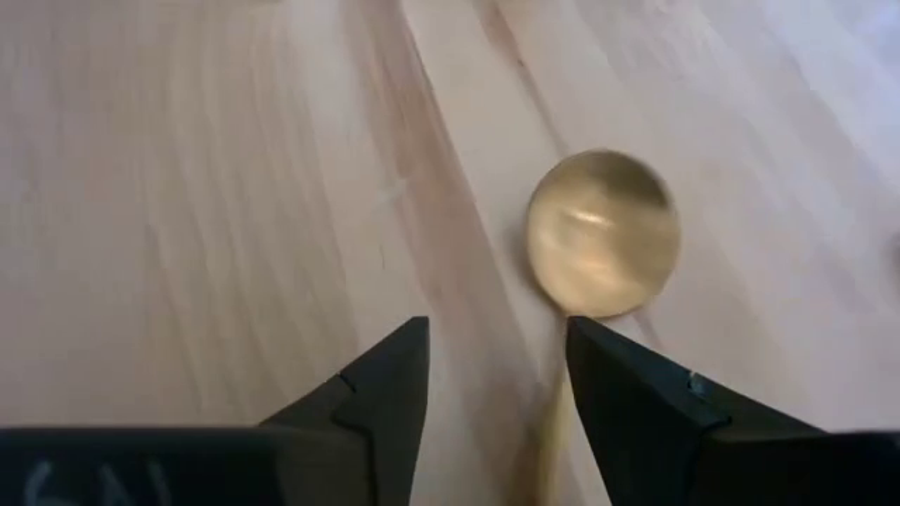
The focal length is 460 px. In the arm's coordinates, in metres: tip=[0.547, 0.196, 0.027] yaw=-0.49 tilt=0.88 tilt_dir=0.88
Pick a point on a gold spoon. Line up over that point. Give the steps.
Gold spoon: at (602, 231)
Where the gripper would land: (471, 355)
Gap right in the image ≈ 0.039 m
Gap up in the image ≈ 0.038 m
Image right, in the arm's axes = (cos(yaw), sin(yaw)) = (cos(-0.49), sin(-0.49)) = (0.882, -0.471)
Image up, in the arm's axes = (-sin(yaw), cos(yaw)) = (0.471, 0.882)
Move = gap right * image right + gap up * image up = 0.039 * (0.882, -0.471) + 0.038 * (0.471, 0.882) = (0.052, 0.015) m
New position = tip + move = (0.547, 0.196) + (0.052, 0.015) = (0.599, 0.211) m
Length of the move = sqrt(0.052^2 + 0.015^2) = 0.054 m
Lined up before the move (within 0.02 m)? 0.054 >= 0.02, so no
